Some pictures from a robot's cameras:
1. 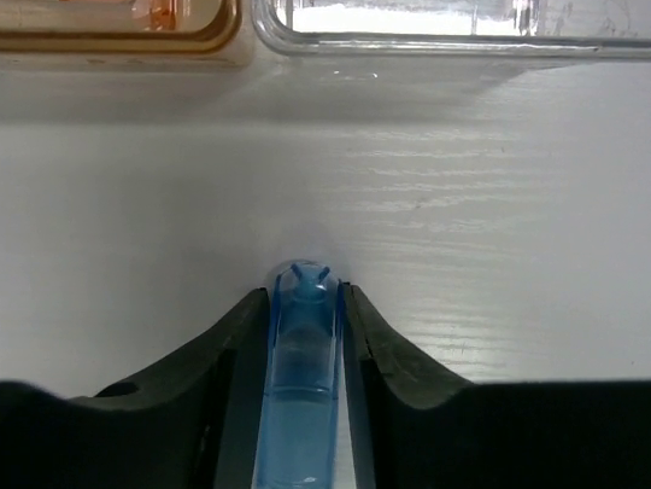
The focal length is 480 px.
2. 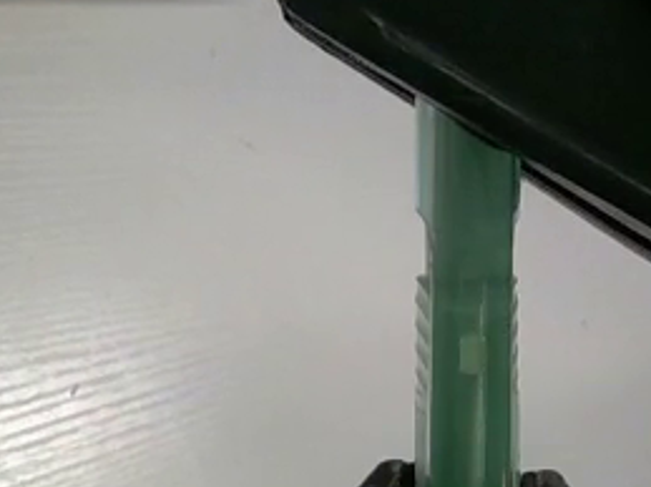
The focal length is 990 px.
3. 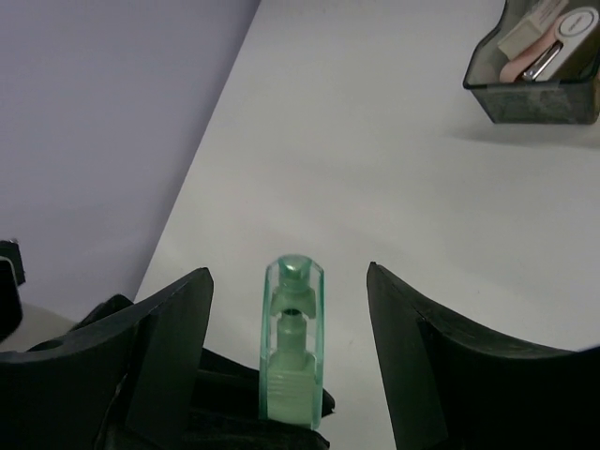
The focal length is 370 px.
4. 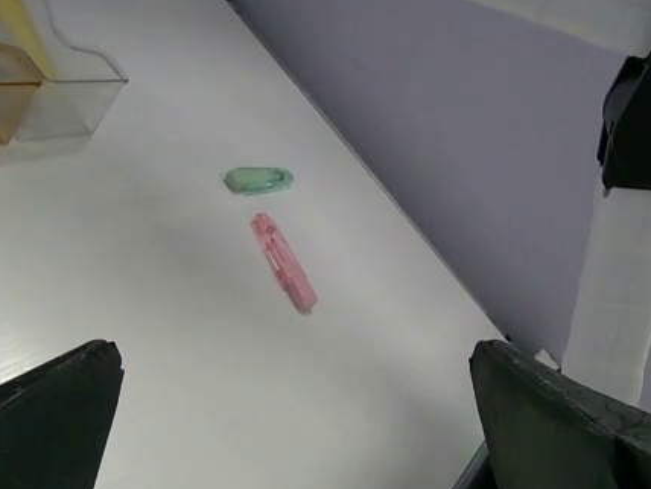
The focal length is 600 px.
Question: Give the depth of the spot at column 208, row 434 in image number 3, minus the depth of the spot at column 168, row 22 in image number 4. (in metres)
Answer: -0.593 meters.

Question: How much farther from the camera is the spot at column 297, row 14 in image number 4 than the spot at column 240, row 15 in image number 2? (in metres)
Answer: 0.484 meters.

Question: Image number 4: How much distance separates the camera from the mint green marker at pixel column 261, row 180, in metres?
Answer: Approximately 0.625 meters.

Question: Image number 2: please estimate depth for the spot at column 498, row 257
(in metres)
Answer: Approximately 0.117 meters.

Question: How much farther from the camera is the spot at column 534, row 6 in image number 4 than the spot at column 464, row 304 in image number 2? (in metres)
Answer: 0.253 meters.

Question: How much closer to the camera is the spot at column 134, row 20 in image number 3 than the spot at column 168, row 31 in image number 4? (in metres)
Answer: 0.188 meters.

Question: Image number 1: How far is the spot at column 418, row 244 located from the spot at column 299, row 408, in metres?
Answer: Approximately 0.063 meters.

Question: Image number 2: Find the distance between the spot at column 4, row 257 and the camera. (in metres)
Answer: Approximately 0.318 meters.

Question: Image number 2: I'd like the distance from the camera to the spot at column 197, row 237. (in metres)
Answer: Approximately 0.361 meters.

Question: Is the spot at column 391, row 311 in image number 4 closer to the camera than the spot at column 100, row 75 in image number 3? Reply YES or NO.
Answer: NO.

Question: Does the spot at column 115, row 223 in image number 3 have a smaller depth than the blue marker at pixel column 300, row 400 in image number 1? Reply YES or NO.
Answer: NO.

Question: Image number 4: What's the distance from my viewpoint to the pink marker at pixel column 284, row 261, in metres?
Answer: Approximately 0.562 meters.

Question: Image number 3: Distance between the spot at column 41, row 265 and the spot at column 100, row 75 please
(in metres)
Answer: Approximately 0.298 meters.

